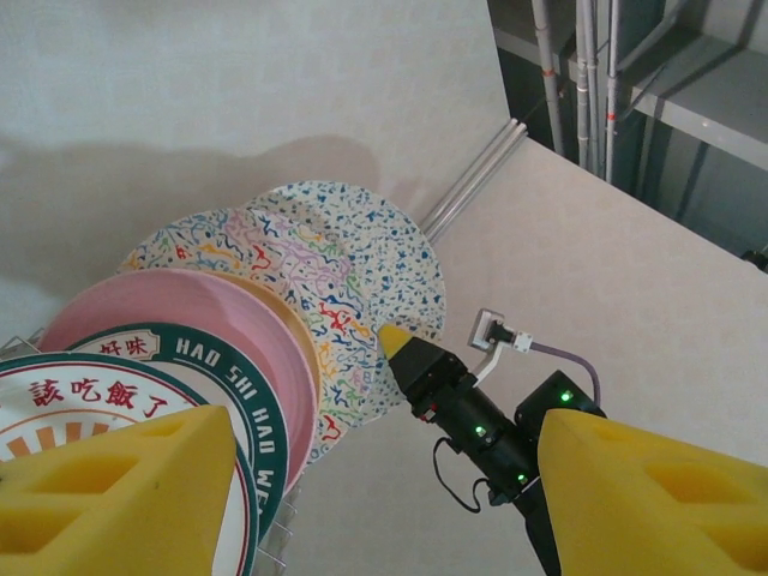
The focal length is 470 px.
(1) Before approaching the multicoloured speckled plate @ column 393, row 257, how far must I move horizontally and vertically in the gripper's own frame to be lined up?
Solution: Right by 0.3 centimetres and down by 13.9 centimetres.
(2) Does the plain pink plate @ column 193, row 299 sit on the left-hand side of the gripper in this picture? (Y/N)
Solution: Y
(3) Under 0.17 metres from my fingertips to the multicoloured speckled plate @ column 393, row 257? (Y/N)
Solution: N
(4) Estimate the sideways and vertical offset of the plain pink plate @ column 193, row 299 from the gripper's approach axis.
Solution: Left by 13.7 centimetres and down by 9.8 centimetres.
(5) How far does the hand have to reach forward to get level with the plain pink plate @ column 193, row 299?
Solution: Approximately 21.1 centimetres.
